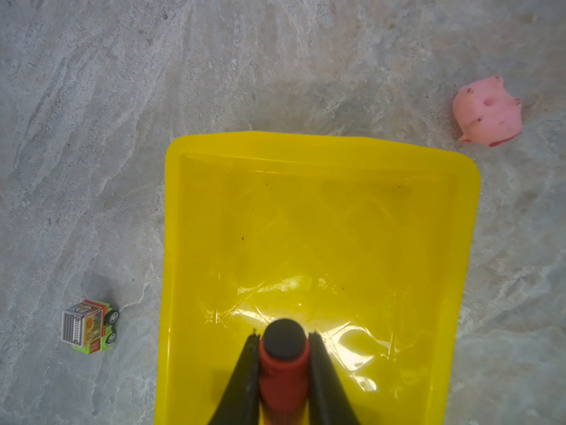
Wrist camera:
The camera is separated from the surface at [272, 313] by 8.6 inches.
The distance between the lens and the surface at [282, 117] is 8.3 inches.
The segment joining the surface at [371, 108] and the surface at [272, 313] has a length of 7.4 inches.
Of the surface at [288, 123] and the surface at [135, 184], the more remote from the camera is the surface at [135, 184].
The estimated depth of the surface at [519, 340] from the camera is 7.3 inches.
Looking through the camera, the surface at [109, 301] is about 10.2 inches away.
